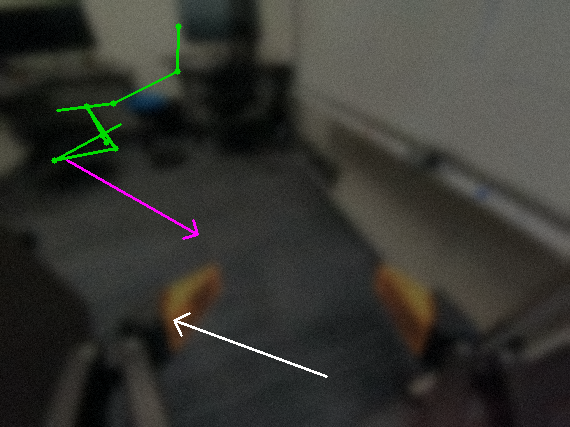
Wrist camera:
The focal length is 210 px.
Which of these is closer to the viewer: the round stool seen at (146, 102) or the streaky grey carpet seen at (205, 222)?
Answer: The streaky grey carpet, it seems.
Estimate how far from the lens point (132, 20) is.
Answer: Close to 2.08 metres.
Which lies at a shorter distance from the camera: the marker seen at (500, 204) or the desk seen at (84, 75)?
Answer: The marker, by the look of it.
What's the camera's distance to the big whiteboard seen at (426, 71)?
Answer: Approximately 0.69 metres.
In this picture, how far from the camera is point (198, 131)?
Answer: It's 2.66 metres away.
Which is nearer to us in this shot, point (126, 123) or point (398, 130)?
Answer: Pretty sure it's point (398, 130).
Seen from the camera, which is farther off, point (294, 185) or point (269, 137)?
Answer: The farther one is point (269, 137).
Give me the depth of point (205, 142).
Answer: Point (205, 142) sits about 2.67 metres away.
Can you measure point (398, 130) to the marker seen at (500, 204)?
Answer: It comes to 0.44 metres.
